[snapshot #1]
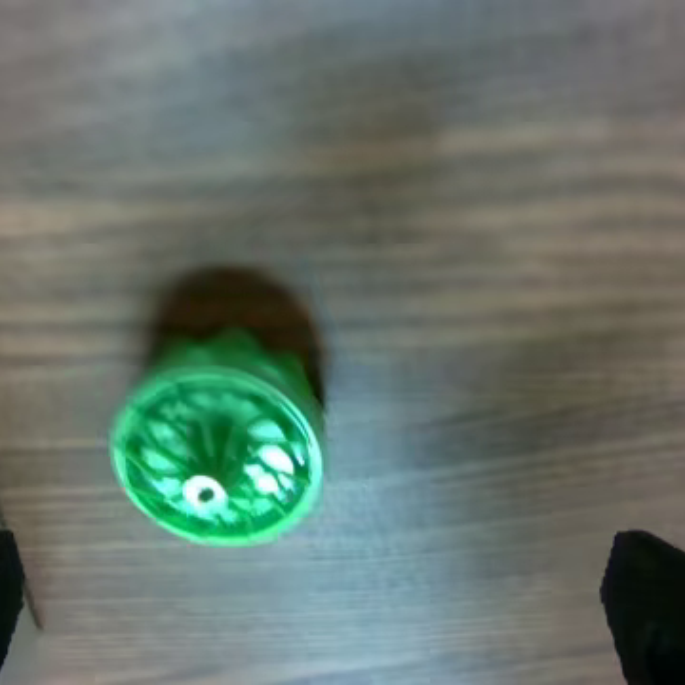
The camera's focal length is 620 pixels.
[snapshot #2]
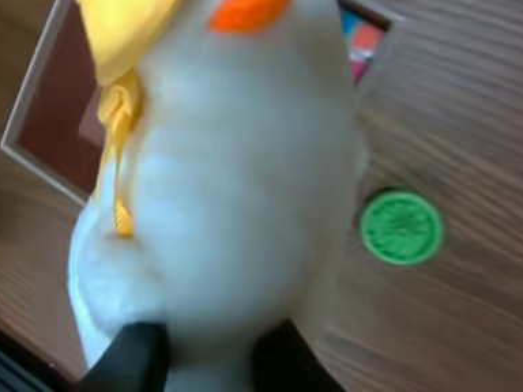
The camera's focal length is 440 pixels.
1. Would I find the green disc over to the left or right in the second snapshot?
Right
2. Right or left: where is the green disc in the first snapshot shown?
Left
